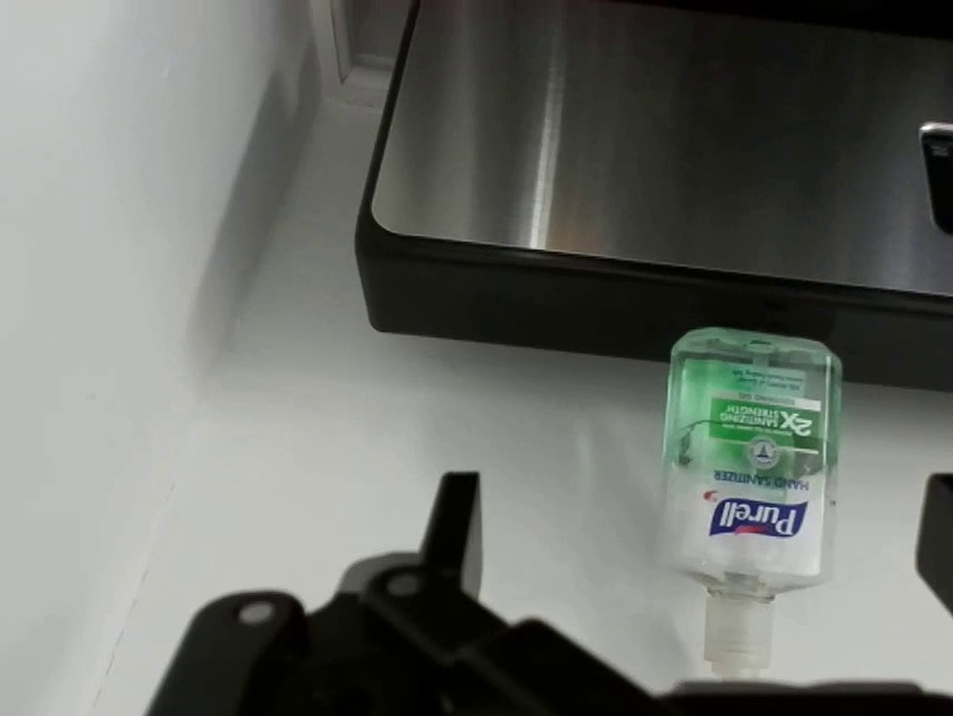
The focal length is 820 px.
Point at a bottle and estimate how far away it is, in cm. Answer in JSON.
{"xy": [752, 458], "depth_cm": 33.1}
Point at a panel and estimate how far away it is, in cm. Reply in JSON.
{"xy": [722, 169], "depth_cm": 36.8}
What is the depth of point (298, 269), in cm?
47.1
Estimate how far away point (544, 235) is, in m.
0.342
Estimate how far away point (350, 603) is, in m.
0.117
